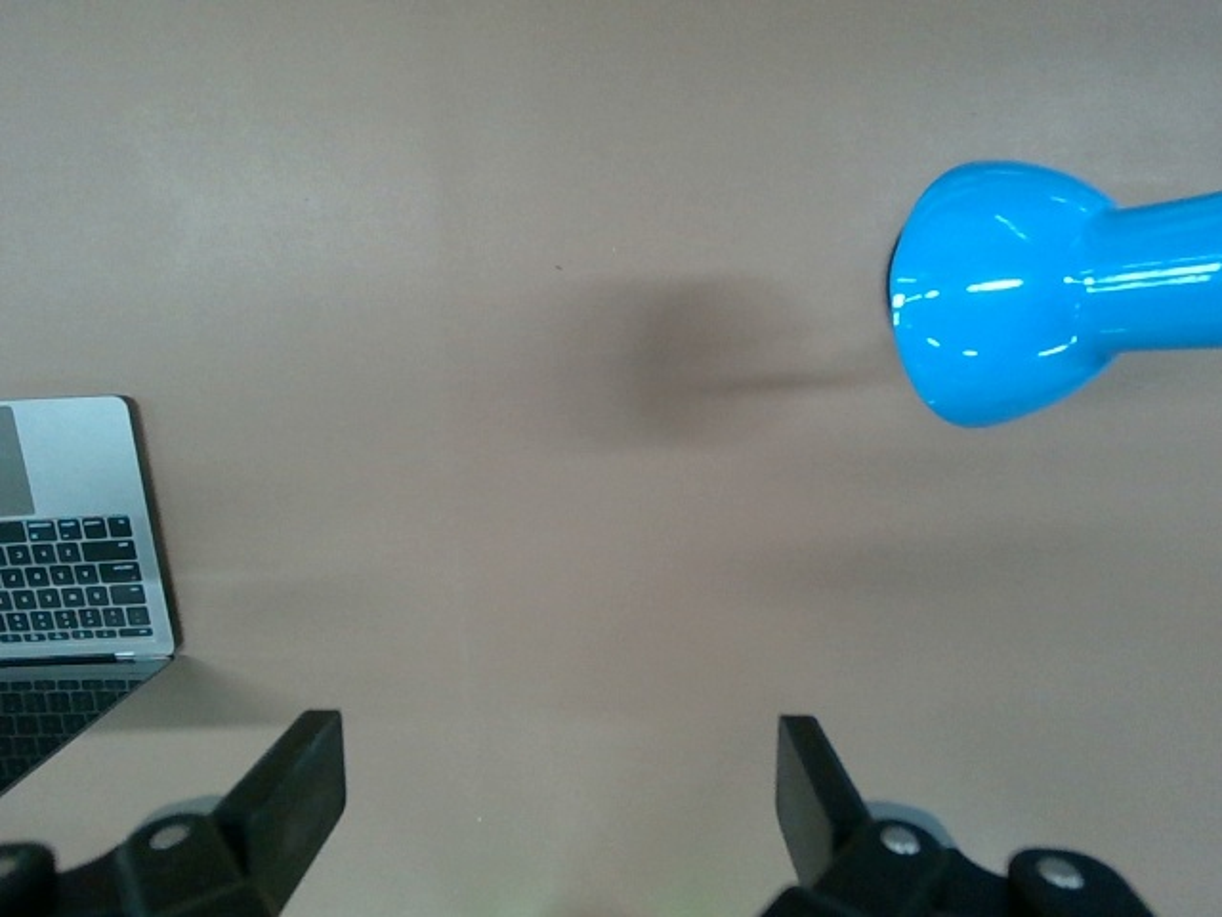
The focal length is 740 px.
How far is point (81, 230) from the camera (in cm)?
52.8
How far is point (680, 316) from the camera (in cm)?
54.9
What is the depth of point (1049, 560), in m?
0.597
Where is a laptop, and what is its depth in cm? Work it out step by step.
Pixel: (86, 606)
Endpoints: (88, 398), (88, 725)
Span in pixels = 725 - 398 = 327 px
Actual span ~ 23.4 cm
Depth = focal length * actual span / span in pixels = 740 * 23.4 / 327 = 53.0 cm
